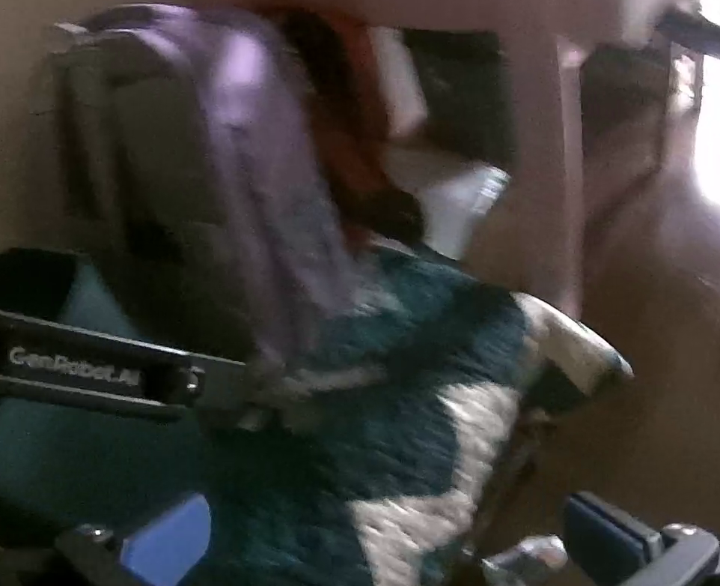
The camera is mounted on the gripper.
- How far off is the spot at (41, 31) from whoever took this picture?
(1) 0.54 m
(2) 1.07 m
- (1)
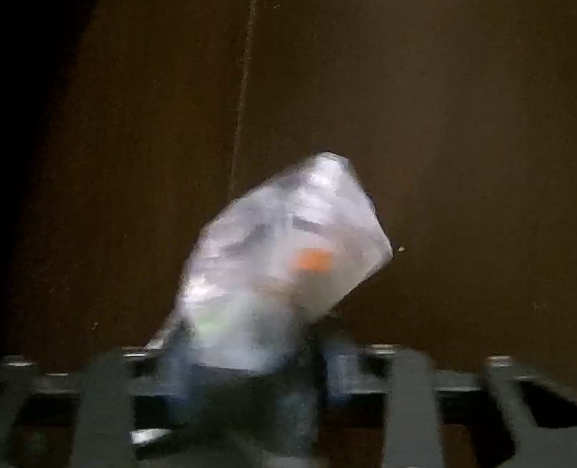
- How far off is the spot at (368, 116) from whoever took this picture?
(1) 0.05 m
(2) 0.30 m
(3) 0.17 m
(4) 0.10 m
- (3)
